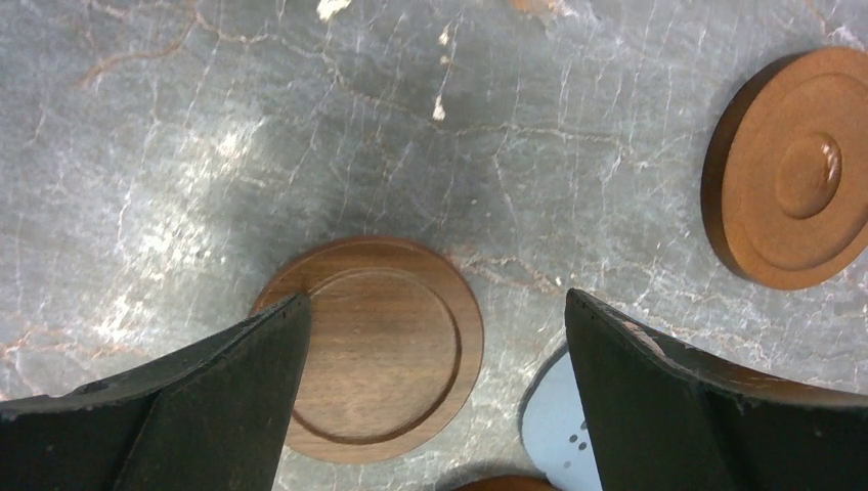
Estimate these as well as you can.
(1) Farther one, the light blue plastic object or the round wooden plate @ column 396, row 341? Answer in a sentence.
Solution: Between the light blue plastic object and the round wooden plate @ column 396, row 341, the object deeper in the scene is the light blue plastic object.
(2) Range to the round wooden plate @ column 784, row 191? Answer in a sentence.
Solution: Relative to the camera, the round wooden plate @ column 784, row 191 sits at a depth of 7.9 inches.
